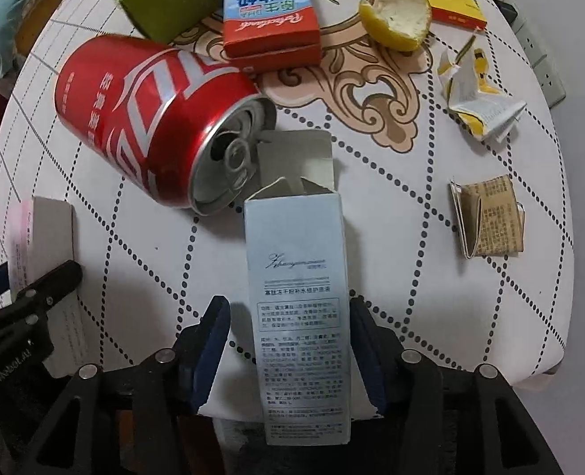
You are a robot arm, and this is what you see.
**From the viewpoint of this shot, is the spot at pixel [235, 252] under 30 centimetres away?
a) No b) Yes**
b)

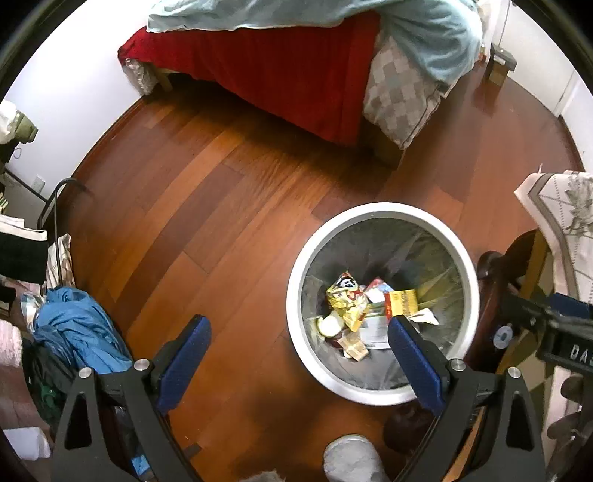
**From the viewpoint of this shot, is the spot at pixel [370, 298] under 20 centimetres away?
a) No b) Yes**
a)

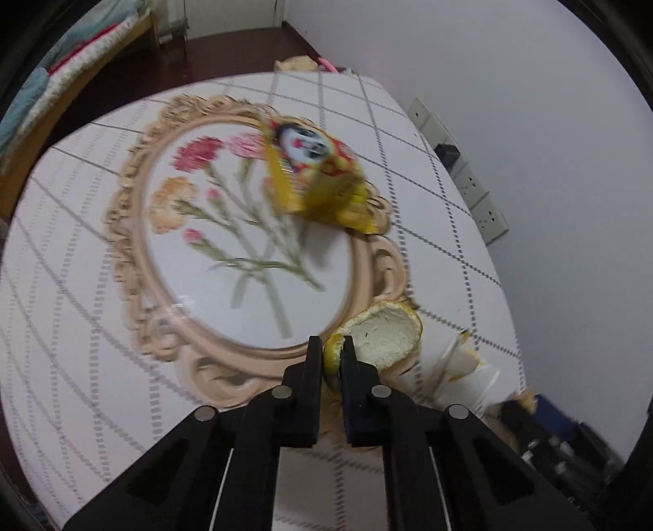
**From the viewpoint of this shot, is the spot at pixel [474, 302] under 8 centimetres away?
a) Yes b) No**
b)

